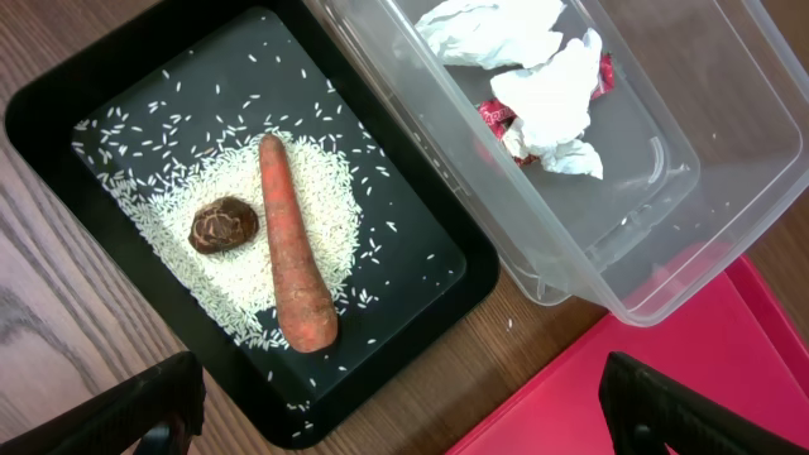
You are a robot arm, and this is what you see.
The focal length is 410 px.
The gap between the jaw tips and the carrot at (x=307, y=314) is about 17 cm.
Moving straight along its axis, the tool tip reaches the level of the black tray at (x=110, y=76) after 20 cm.
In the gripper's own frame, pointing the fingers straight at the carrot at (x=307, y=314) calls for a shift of 6 cm to the left and 9 cm down.
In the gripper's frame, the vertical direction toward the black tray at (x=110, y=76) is up.
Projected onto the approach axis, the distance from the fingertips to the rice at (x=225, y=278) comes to 16 cm.
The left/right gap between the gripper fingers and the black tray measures 19 cm to the left.
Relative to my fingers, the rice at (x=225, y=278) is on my left.
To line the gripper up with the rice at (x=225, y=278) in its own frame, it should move 12 cm to the left and 8 cm down.
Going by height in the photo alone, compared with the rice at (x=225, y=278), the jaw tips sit lower.
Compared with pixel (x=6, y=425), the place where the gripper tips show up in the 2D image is higher.
